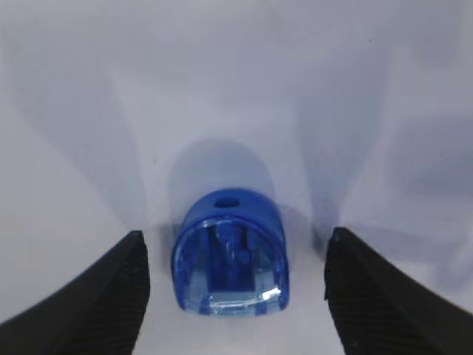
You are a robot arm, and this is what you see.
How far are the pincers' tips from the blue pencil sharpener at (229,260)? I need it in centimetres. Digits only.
1.1
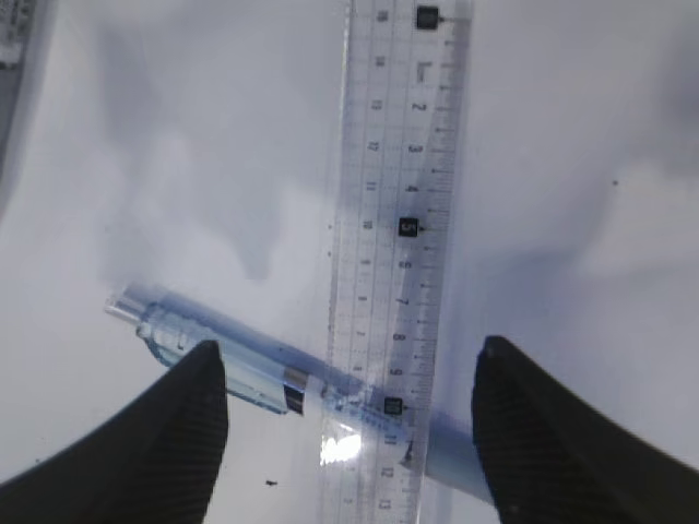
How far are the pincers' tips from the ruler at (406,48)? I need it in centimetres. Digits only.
7.4
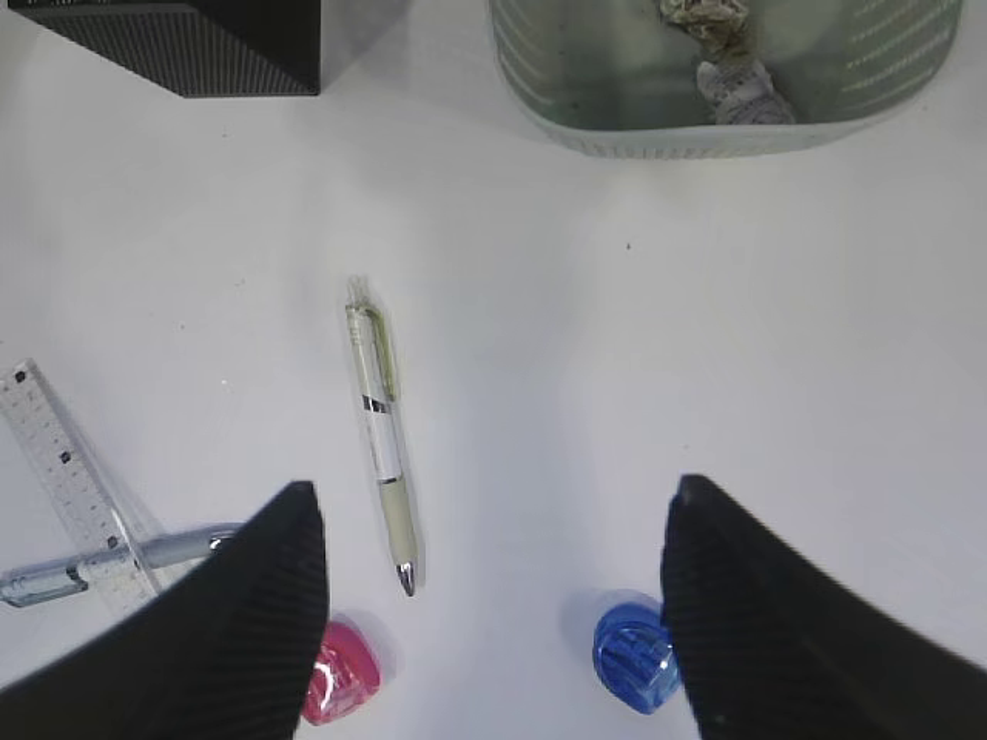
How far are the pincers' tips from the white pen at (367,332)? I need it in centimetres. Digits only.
24.1
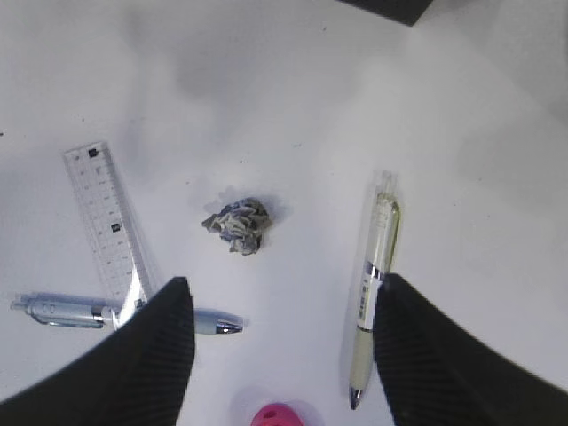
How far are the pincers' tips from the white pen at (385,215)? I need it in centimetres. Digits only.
15.4
